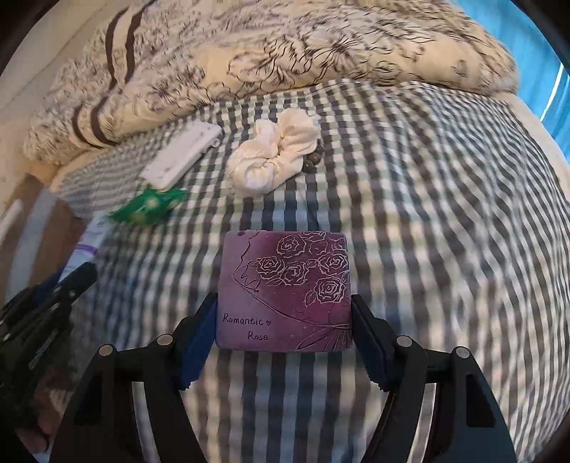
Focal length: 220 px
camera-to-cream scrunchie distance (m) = 0.162
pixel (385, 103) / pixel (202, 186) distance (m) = 0.222
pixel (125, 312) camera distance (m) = 0.165
